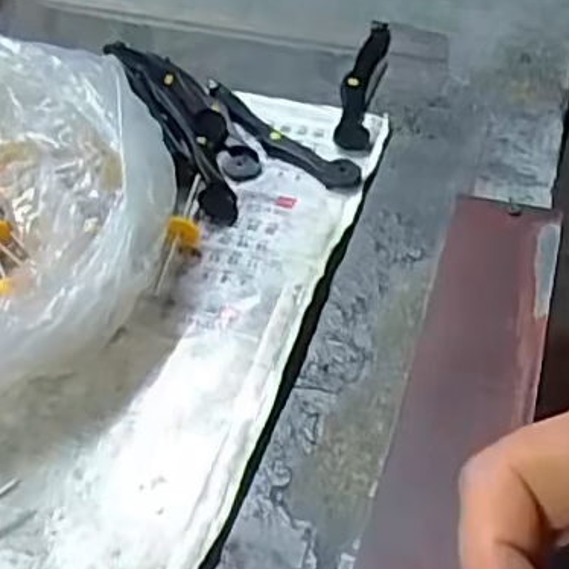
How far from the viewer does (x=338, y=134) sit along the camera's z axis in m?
0.420

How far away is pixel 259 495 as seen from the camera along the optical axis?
12.09 inches

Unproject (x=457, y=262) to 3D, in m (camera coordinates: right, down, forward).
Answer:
(0.076, -0.010, 0.373)

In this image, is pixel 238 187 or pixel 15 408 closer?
pixel 15 408

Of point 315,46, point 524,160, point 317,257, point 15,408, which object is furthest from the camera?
point 315,46

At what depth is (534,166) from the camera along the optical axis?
1.336 feet

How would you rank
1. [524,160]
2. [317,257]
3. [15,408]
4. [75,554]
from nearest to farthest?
[75,554] → [15,408] → [317,257] → [524,160]

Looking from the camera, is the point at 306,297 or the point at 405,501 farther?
the point at 306,297

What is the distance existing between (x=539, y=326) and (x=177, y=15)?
29.3 cm

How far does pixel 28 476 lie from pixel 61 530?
25 millimetres

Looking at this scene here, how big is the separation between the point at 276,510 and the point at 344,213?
139 millimetres

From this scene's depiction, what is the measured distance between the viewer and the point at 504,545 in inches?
7.36

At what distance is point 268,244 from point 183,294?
0.146 feet

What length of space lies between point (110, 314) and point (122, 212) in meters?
0.041

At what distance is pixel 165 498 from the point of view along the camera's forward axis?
0.305 meters

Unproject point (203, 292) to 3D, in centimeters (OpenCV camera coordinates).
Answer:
(-3.4, 0.3, 36.6)

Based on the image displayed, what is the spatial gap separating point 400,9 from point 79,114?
222mm

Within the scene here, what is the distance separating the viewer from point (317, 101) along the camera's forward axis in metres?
0.444

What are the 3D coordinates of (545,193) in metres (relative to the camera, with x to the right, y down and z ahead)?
(0.121, -0.042, 0.394)

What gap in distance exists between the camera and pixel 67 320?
30.9 cm

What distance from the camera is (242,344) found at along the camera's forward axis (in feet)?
1.130

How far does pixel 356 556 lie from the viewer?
0.289 meters

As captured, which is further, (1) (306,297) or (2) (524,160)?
(2) (524,160)
